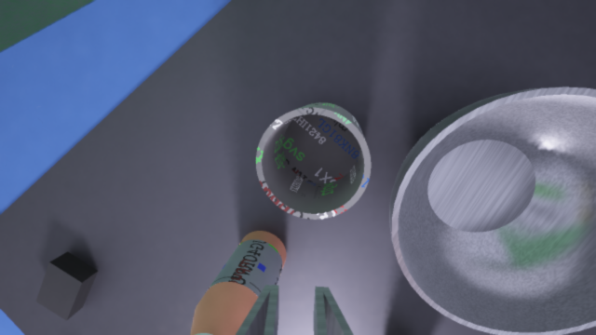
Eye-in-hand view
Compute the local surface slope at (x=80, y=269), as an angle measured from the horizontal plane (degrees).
90°
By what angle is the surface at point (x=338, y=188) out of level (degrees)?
90°
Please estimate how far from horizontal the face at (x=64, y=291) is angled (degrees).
0°
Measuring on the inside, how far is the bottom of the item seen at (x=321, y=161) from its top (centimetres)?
5.5 cm
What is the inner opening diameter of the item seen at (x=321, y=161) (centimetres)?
5.7 cm
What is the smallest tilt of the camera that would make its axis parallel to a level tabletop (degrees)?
72°
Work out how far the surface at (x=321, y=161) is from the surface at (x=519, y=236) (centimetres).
15.0 cm
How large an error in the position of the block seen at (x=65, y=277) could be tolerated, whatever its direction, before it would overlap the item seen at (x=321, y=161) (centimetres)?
23.2 cm
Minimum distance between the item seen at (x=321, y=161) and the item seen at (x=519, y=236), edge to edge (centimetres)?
1.6 cm
